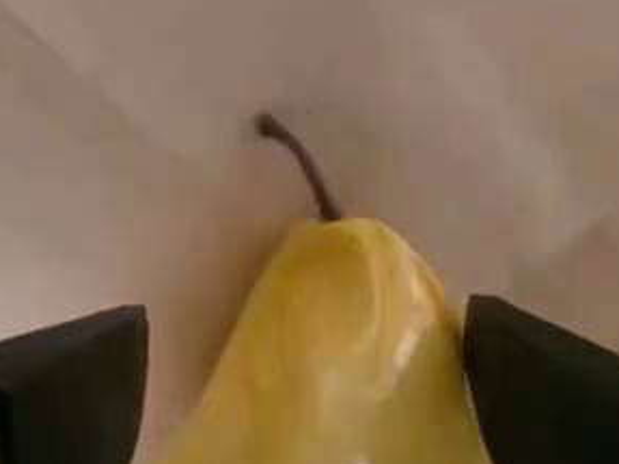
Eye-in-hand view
[INFO] yellow pear pixel: (335, 421)
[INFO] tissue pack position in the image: tissue pack not visible
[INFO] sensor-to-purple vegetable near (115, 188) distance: no purple vegetable in this image
